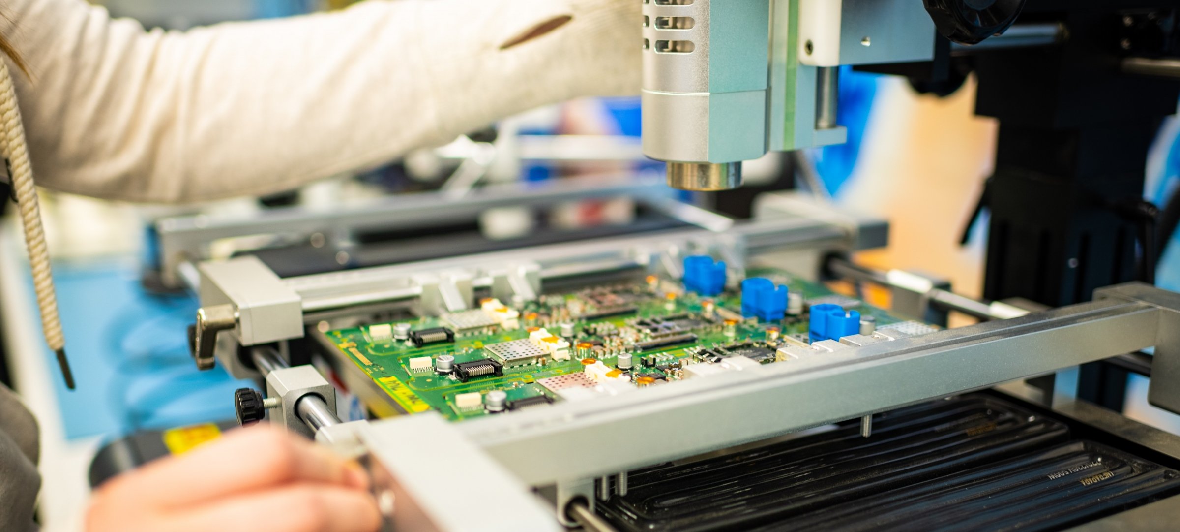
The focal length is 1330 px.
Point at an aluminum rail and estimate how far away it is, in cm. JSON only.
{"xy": [829, 390], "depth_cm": 48.2}
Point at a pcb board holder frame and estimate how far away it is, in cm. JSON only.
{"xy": [522, 269], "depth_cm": 65.6}
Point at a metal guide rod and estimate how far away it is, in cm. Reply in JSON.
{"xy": [306, 402], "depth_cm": 53.0}
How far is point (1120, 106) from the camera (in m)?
0.648
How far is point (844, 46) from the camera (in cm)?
54.0
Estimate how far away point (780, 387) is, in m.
0.472
